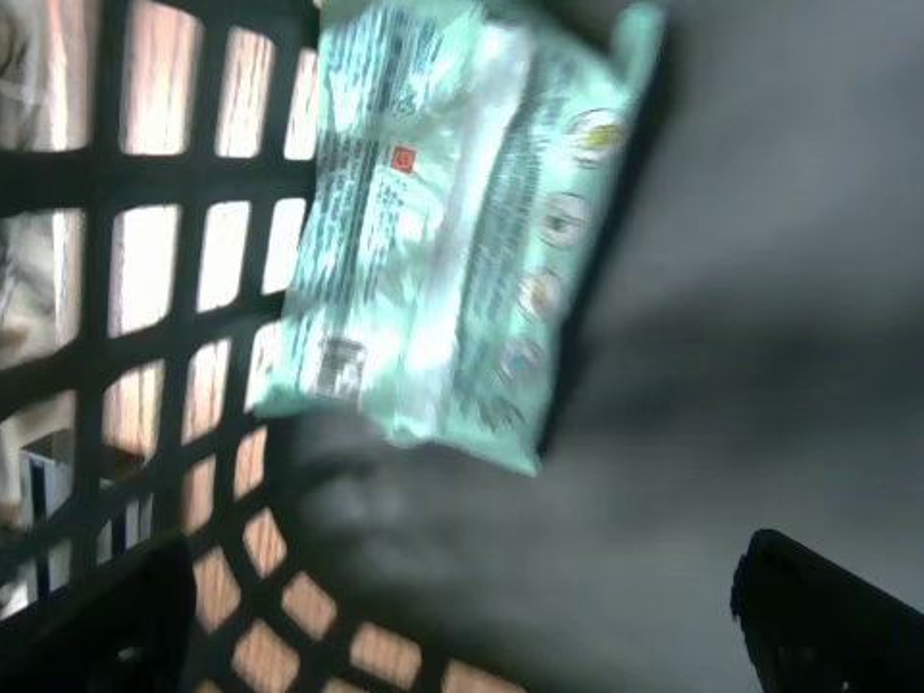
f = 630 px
Query: Should the gripper go up or down in the onboard camera view so it's aimed squarely at the mint-green packet at column 455, row 230?
Result: It has to go up to point at the mint-green packet at column 455, row 230.
Query: How far forward, along the gripper's axis, is the mint-green packet at column 455, row 230 from the tips of the jaws (m)?
Result: Looks like 0.068 meters.
Query: What is the fingertip distance to the basket at column 31, row 174 (m)?
Result: Roughly 0.089 meters.
